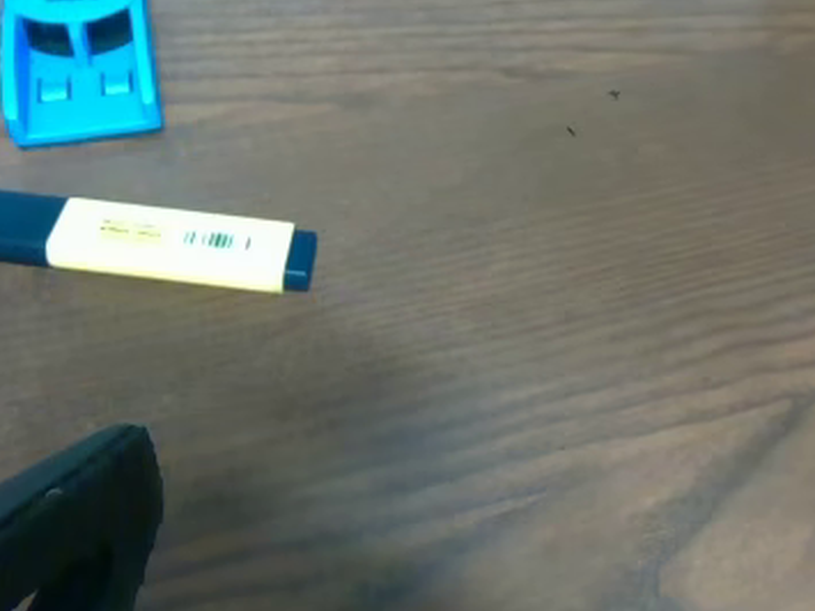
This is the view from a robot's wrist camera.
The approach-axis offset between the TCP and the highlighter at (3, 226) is 137 millimeters.
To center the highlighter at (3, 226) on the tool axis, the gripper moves 156 millimeters to the left and 38 millimeters down.
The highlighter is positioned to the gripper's left.
